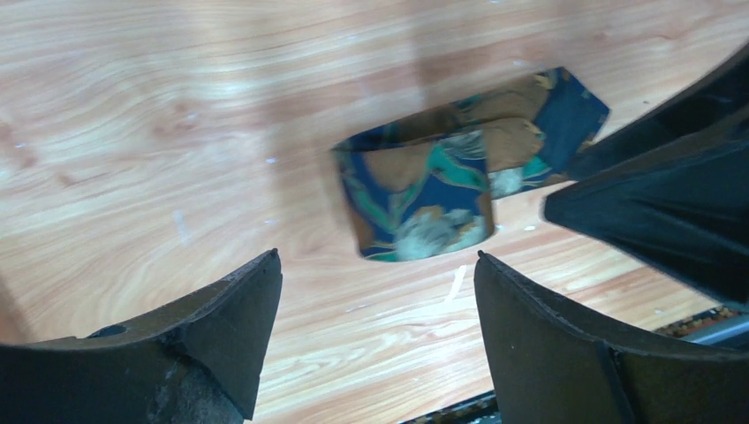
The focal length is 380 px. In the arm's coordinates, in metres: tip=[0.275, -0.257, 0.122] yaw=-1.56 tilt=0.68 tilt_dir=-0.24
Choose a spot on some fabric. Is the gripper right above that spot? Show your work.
Fabric: pixel (472, 152)
Where the gripper would land: (353, 218)
Offset right in the image ≈ 0.060 m
Offset up in the image ≈ 0.038 m
Image right, in the arm's axes = (cos(yaw), sin(yaw)) = (cos(-1.56), sin(-1.56)) = (0.011, -1.000)
Image up, in the arm's axes = (-sin(yaw), cos(yaw)) = (1.000, 0.011)
Move = offset right × image right + offset up × image up = 0.060 × (0.011, -1.000) + 0.038 × (1.000, 0.011) = (0.039, -0.060) m
Target = tip + move = (0.275, -0.257) + (0.039, -0.060) = (0.314, -0.317) m
Length of the move = √(0.039² + (-0.060)²) = 0.072 m
Lined up (within 0.02 m)? 0.072 ≥ 0.02, so no
